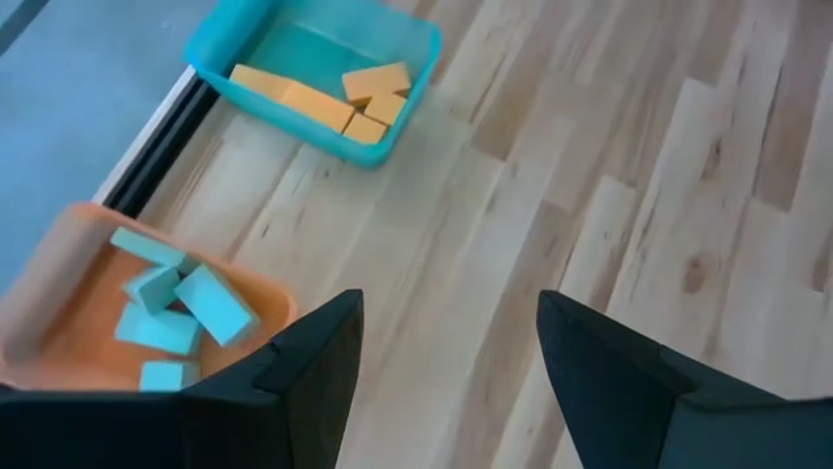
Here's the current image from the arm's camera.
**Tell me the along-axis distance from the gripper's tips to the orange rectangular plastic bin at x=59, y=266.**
7.4 inches

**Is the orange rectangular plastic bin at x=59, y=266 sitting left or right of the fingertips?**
left

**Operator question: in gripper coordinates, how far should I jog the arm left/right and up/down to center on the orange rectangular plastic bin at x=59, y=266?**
11.1 inches left, 2.8 inches down

